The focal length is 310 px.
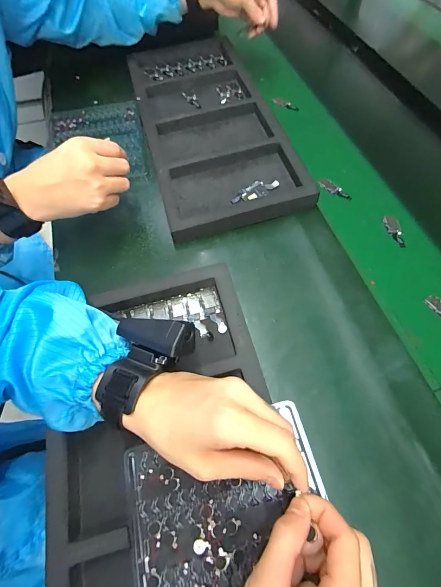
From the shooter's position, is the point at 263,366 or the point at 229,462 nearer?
the point at 229,462

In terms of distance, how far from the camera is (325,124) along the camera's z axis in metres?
0.583

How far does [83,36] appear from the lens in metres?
0.589

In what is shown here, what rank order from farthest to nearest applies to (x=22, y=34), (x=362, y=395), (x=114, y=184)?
(x=22, y=34) → (x=114, y=184) → (x=362, y=395)

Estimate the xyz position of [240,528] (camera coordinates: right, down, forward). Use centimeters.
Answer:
(1.8, 19.7, 26.6)

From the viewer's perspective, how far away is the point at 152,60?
0.665m

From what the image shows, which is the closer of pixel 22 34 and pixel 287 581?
pixel 287 581

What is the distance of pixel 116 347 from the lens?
0.295 metres

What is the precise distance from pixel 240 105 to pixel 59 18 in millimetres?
331

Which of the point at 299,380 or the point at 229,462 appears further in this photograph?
the point at 299,380

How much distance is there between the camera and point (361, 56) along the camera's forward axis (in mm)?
705

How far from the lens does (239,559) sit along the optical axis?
0.841 feet

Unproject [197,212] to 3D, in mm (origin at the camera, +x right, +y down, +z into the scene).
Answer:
(-32, -118, 449)

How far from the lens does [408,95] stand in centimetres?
63.1

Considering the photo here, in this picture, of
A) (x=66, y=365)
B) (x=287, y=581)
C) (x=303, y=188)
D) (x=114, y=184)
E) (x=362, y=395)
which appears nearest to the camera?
(x=287, y=581)

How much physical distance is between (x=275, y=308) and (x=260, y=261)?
0.072 meters

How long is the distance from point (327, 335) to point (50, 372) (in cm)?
29.0

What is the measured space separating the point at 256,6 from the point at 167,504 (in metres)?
0.745

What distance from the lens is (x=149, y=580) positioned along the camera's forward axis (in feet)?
0.854

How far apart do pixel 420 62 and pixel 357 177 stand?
71.8cm

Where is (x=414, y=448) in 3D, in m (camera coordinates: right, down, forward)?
(0.198, 0.157, 0.312)

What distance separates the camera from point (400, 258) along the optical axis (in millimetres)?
423

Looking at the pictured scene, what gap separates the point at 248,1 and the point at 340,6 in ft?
2.735
